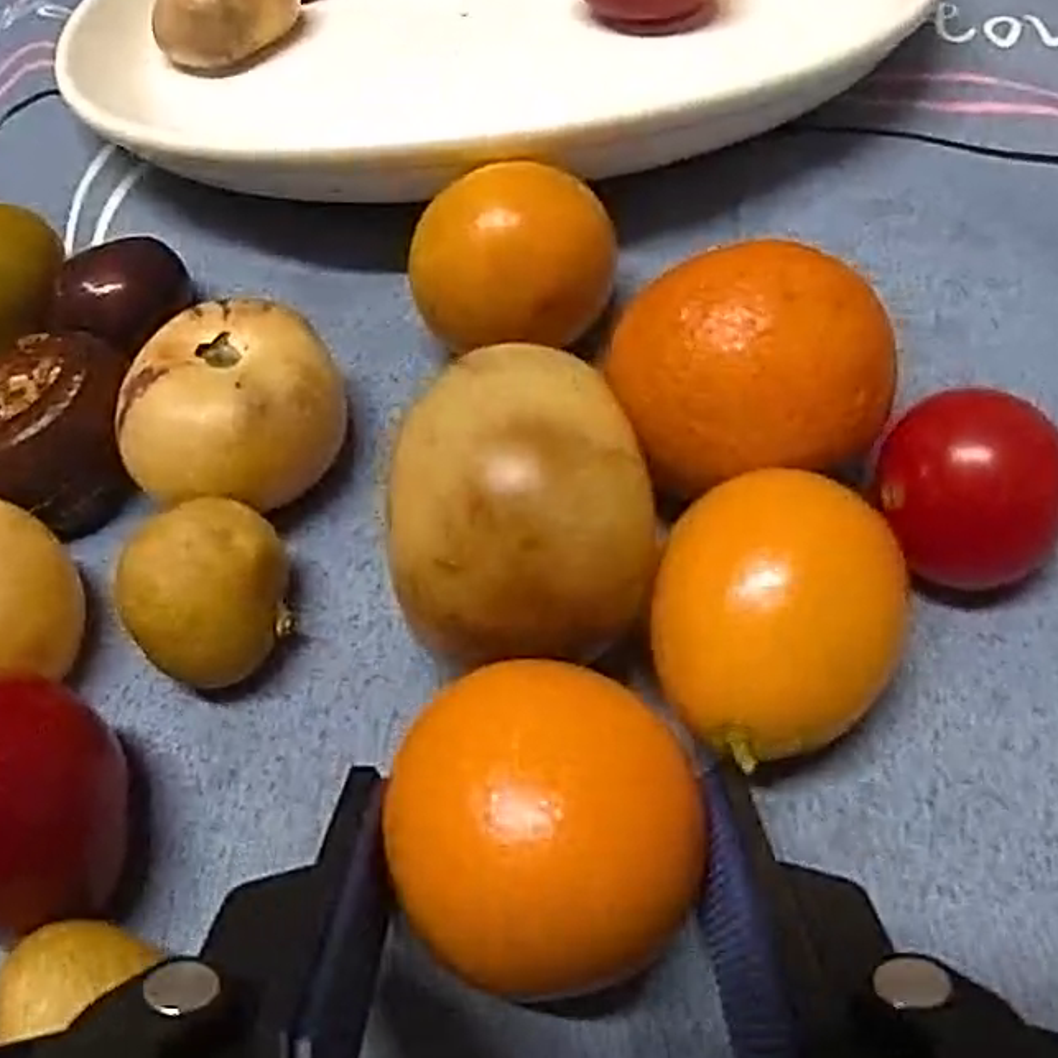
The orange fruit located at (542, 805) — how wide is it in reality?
The orange fruit located at (542, 805): about 35 millimeters.

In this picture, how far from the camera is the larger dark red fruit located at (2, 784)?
It's about 110 millimeters away.

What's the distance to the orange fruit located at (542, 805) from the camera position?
About 100 millimeters.

